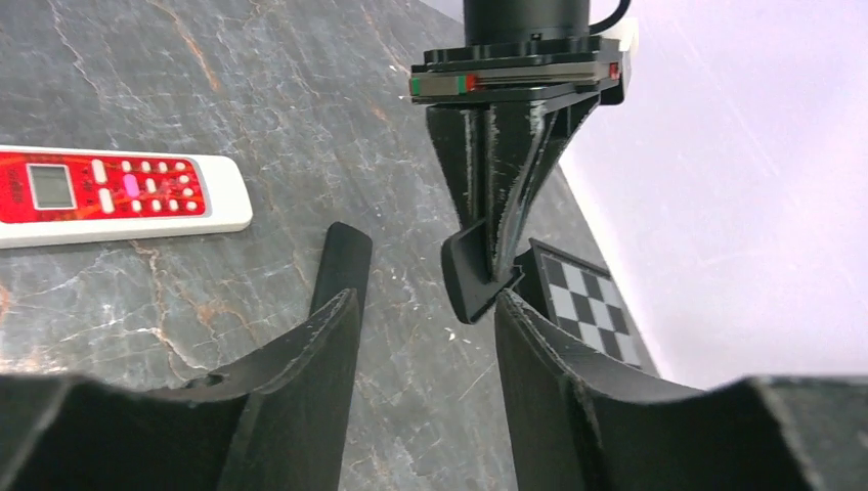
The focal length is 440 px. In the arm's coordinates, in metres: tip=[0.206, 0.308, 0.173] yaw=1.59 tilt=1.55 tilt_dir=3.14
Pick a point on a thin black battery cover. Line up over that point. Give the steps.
Thin black battery cover: pixel (473, 278)
Going straight down, the gripper lands at: (239, 410)
Offset right in the picture: about 0.035 m
Offset up in the picture: about 0.028 m
Picture right, in the arm's axes = (cos(yaw), sin(yaw)) = (cos(1.59), sin(1.59)) = (-0.019, 1.000)
Picture up, in the arm's axes = (-sin(yaw), cos(yaw)) = (-1.000, -0.019)
Move = offset right * picture right + offset up * picture up = 0.035 * (-0.019, 1.000) + 0.028 * (-1.000, -0.019) = (-0.029, 0.034) m
Goal = tip + move = (0.206, 0.308) + (-0.029, 0.034) = (0.177, 0.342) m
Distance to move = sqrt((-0.029)^2 + 0.034^2) = 0.045 m
Lined up before moving (within 0.02 m)? 0.045 >= 0.02, so no
